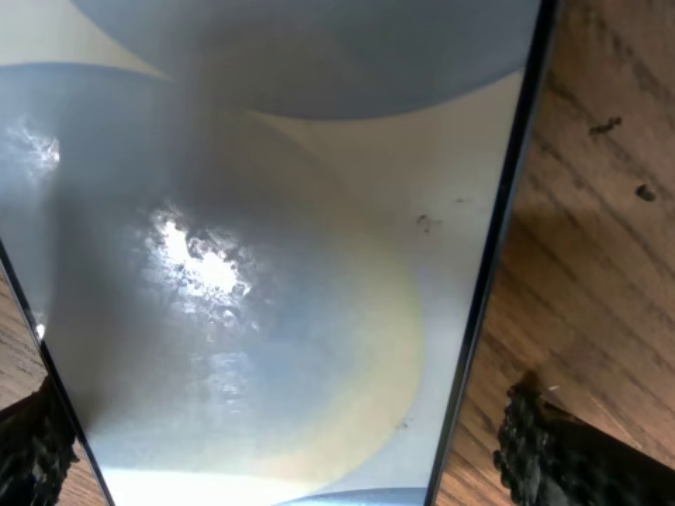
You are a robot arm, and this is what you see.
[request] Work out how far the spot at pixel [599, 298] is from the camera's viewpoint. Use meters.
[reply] 0.08 m
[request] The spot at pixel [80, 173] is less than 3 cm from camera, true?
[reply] no
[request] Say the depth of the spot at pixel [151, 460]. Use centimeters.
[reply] 10 cm
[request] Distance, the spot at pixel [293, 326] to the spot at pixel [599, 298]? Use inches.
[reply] 2 in
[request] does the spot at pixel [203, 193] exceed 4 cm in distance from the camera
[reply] yes
